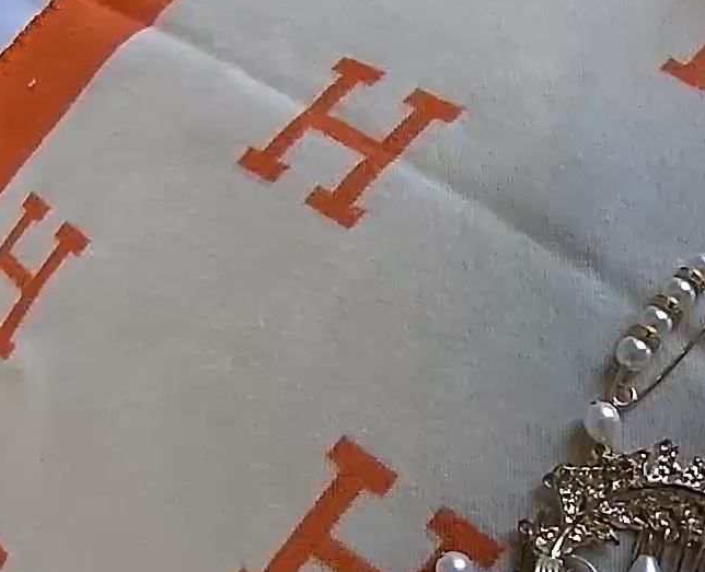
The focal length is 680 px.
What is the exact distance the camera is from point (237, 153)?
7.52 inches

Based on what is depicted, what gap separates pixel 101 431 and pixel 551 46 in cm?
16.0

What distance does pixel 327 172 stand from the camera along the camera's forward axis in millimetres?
179

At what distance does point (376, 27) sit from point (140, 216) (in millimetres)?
88

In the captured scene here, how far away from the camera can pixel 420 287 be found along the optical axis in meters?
0.158

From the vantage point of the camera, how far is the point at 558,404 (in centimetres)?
13.8

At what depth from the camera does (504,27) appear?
0.185 metres

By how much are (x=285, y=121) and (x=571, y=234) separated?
88mm

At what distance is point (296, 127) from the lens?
18.9 centimetres

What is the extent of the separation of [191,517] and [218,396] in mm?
30

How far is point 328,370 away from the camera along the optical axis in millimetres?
156

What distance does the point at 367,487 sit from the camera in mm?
143

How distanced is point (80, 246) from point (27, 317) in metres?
0.027

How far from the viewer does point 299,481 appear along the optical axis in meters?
0.148

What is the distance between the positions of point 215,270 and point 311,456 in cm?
5.8

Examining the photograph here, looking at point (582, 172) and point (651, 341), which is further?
point (582, 172)

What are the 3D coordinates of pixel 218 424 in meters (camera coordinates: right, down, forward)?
(-0.033, 0.032, 0.159)

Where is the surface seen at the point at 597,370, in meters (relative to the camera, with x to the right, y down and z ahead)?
(0.053, 0.018, 0.138)

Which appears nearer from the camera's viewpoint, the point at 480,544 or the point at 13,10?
the point at 480,544

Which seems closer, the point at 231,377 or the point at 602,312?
the point at 602,312

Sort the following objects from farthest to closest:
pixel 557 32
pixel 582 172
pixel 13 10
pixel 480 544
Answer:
pixel 13 10 > pixel 557 32 > pixel 582 172 > pixel 480 544

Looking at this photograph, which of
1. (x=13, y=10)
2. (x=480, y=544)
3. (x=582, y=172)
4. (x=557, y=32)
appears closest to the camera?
(x=480, y=544)

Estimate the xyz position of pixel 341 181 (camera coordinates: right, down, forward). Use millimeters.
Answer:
(-4, -28, 176)
